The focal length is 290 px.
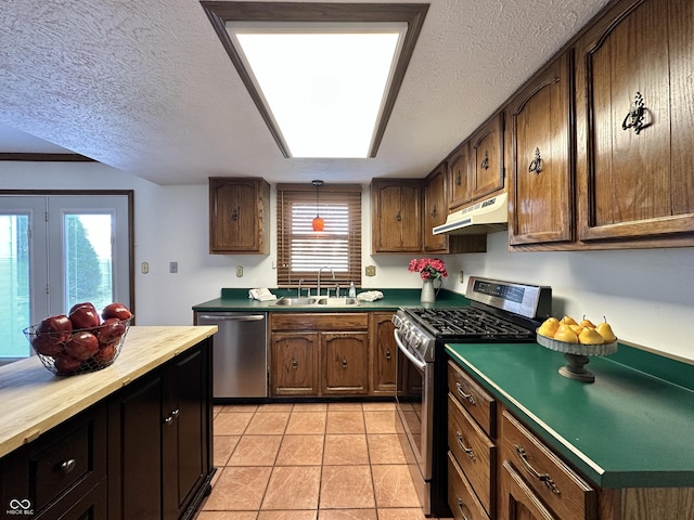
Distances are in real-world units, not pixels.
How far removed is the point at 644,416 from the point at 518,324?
93 centimetres

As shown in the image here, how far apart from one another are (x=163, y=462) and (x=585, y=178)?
199cm

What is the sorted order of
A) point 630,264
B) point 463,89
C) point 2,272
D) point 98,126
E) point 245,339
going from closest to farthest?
point 630,264 < point 463,89 < point 98,126 < point 245,339 < point 2,272

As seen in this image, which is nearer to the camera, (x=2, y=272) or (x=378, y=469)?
(x=378, y=469)

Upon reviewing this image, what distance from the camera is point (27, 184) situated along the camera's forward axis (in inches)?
122

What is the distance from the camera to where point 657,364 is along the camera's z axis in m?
1.04

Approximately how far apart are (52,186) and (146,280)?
1.39 m

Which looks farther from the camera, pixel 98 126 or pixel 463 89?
pixel 98 126

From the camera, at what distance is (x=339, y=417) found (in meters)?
2.43

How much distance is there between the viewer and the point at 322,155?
7.34ft

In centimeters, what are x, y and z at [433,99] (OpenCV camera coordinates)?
(43, -81, 146)

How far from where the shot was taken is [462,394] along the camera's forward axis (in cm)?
131

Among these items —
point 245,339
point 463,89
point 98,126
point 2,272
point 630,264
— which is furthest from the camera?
point 2,272

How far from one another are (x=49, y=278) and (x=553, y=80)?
4552mm

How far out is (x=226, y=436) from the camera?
2193 mm

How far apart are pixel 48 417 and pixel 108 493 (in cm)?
43

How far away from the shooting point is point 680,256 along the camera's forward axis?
100 cm

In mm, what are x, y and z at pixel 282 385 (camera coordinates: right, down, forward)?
(-590, 1146, 2648)

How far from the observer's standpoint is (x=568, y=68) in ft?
3.57

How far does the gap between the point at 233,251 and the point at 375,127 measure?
1.89m

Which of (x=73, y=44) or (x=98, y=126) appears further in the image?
(x=98, y=126)

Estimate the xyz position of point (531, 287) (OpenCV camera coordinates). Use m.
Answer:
(1.03, 0.15, 1.62)

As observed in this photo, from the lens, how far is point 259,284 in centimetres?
321
